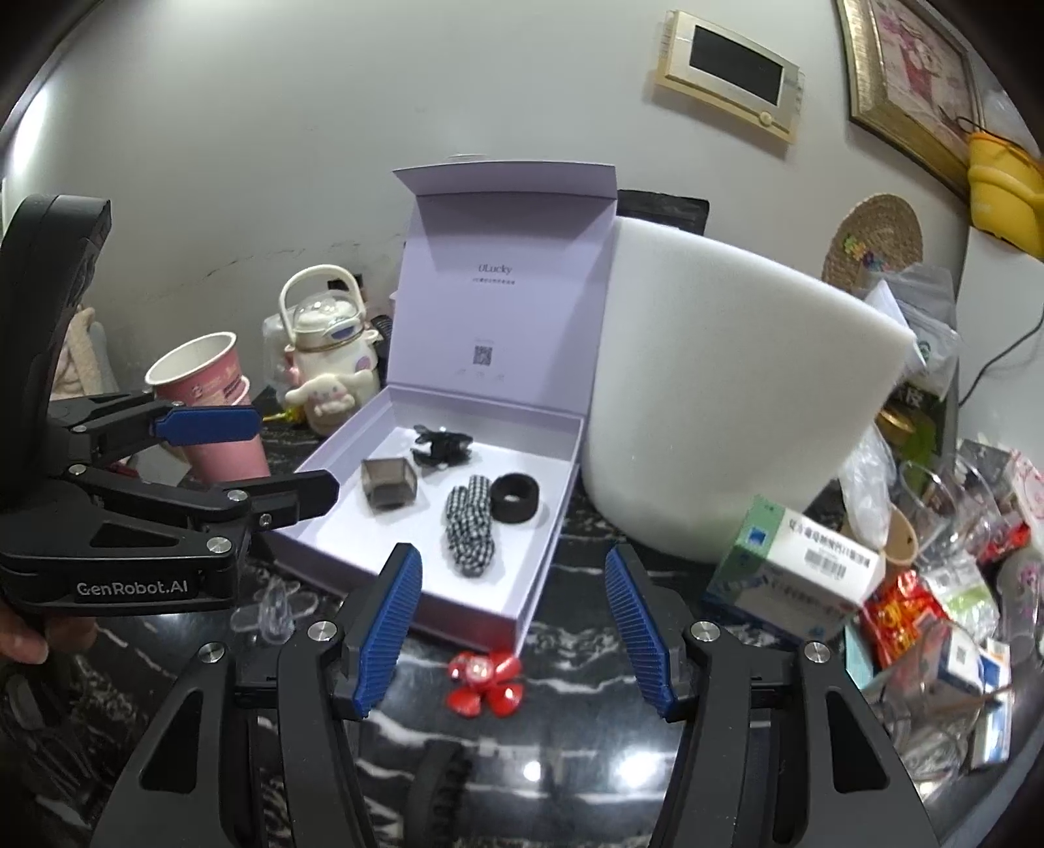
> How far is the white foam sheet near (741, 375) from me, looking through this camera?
21.9 cm
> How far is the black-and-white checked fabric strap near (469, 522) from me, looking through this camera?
30.8 cm
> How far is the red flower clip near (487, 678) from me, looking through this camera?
21.2 cm
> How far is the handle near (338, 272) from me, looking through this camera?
39.4 cm
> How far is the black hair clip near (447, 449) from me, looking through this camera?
39.7 cm
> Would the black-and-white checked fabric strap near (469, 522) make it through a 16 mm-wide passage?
No
